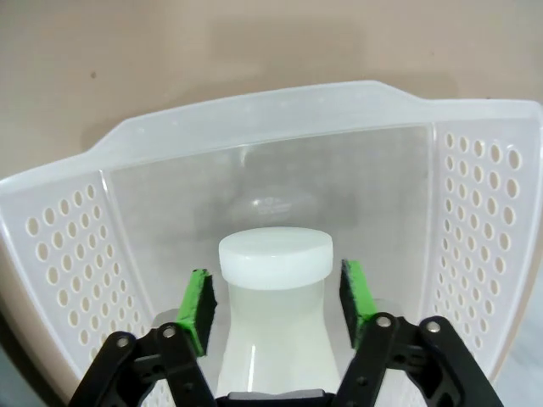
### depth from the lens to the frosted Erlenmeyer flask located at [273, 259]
about 11.5 cm

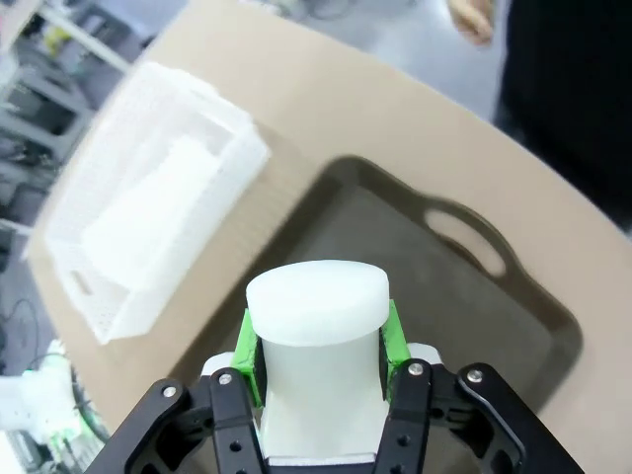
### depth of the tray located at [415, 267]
about 31.1 cm

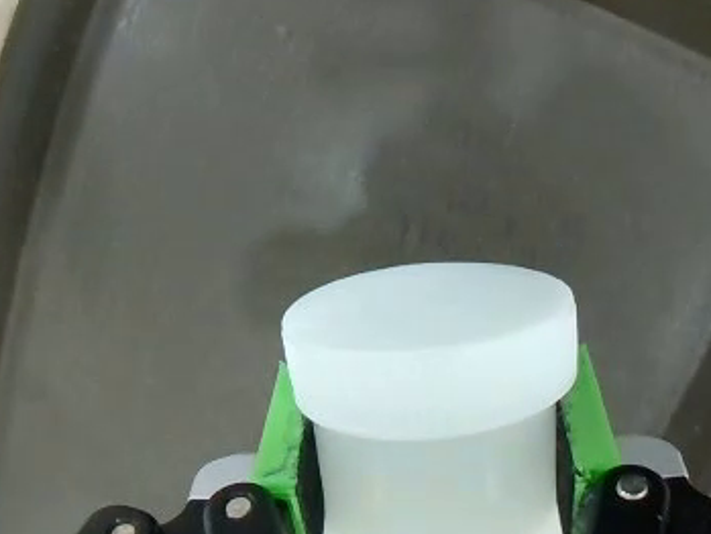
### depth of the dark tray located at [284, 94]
about 24.0 cm

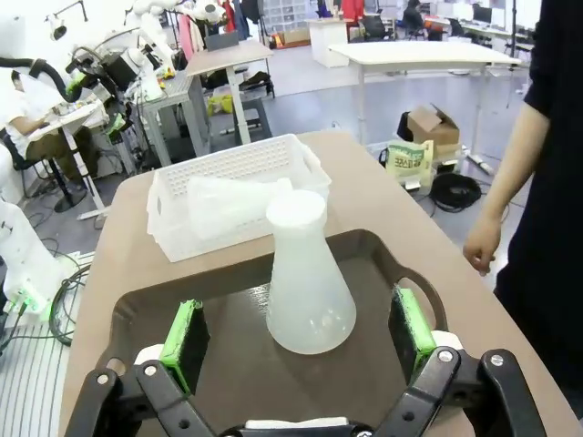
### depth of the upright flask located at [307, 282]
about 29.2 cm

